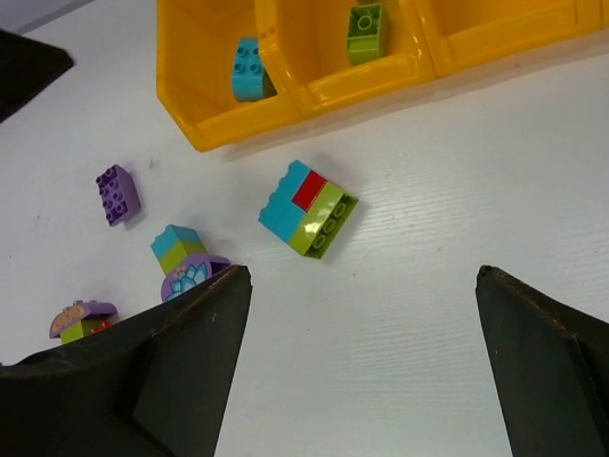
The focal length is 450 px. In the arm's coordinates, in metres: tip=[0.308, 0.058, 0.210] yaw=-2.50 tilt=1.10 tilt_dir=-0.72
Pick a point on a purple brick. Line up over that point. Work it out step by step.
Purple brick: pixel (120, 200)
Where the gripper would land: (469, 292)
Error right in the picture ≈ -0.358 m
Error up in the picture ≈ 0.100 m
Picture right, in the arm's axes = (cos(yaw), sin(yaw)) = (cos(-2.50), sin(-2.50)) = (-0.801, -0.598)
Picture up, in the arm's axes = (-sin(yaw), cos(yaw)) = (0.598, -0.801)
Move = error right × picture right + error up × picture up = -0.358 × (-0.801, -0.598) + 0.100 × (0.598, -0.801) = (0.347, 0.134) m
Target = tip + move = (0.308, 0.058) + (0.347, 0.134) = (0.655, 0.192) m
Distance to move = √(0.347² + 0.134²) = 0.372 m
Lined up to begin with (within 0.02 m)? 0.372 ≥ 0.02, so no
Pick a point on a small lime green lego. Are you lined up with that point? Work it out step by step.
Small lime green lego: pixel (368, 29)
Where the gripper would land: (469, 292)
Error right in the picture ≈ -0.070 m
Error up in the picture ≈ 0.225 m
Picture right, in the arm's axes = (cos(yaw), sin(yaw)) = (cos(-2.50), sin(-2.50)) = (-0.801, -0.598)
Picture up, in the arm's axes = (-sin(yaw), cos(yaw)) = (0.598, -0.801)
Move = error right × picture right + error up × picture up = -0.070 × (-0.801, -0.598) + 0.225 × (0.598, -0.801) = (0.191, -0.138) m
Target = tip + move = (0.308, 0.058) + (0.191, -0.138) = (0.499, -0.080) m
Distance to move = √(0.191² + (-0.138)²) = 0.236 m
Lined up (within 0.02 m)? 0.236 ≥ 0.02, so no
